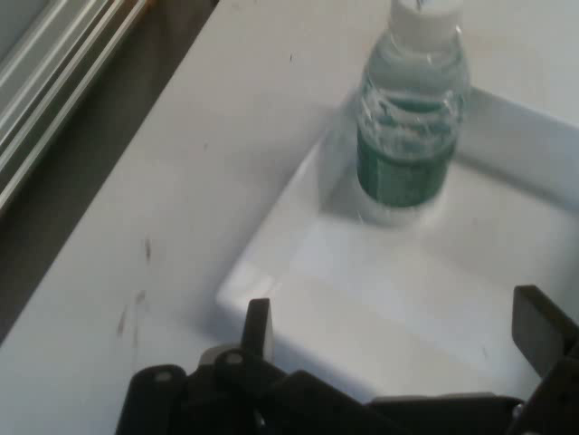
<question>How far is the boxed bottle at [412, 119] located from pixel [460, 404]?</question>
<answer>About 201 mm</answer>
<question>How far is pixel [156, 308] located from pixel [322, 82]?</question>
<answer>About 225 mm</answer>
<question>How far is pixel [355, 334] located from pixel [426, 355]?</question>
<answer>About 47 mm</answer>
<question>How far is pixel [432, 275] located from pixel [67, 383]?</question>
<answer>About 259 mm</answer>
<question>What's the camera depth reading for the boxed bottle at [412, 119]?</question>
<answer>About 287 mm</answer>
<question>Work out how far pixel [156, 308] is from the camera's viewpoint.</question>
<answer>About 388 mm</answer>
